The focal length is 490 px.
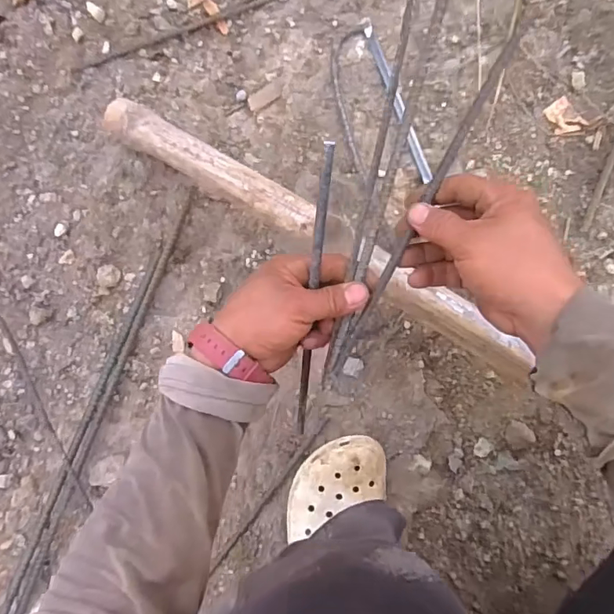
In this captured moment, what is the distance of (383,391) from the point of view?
1.993 ft

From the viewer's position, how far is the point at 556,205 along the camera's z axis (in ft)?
2.04

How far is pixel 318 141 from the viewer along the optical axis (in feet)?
2.14

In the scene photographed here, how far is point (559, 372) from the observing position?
0.31 metres

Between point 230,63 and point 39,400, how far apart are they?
51.1cm

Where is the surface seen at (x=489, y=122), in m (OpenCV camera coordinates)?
(0.237, -0.237, 0.641)

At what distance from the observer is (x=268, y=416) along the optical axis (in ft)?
1.98

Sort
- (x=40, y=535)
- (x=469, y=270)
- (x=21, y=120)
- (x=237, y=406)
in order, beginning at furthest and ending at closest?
(x=21, y=120) > (x=40, y=535) > (x=237, y=406) > (x=469, y=270)

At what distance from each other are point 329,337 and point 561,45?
55.3 cm

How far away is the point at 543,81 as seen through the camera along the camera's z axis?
65.1cm

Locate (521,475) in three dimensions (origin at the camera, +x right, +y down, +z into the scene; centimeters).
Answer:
(26.5, 20.9, 60.1)

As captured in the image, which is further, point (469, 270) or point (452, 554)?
point (452, 554)

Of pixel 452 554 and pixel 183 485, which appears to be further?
pixel 452 554

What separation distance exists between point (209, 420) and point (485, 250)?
226mm

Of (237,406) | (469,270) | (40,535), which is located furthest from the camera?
(40,535)

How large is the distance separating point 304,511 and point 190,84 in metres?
0.56

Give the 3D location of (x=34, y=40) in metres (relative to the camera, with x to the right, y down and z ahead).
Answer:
(-0.367, -0.358, 0.676)

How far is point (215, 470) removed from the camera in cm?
36.7

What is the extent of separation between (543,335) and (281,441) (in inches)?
14.62

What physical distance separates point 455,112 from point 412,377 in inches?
13.83

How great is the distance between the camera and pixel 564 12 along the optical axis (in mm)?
683

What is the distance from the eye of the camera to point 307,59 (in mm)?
671
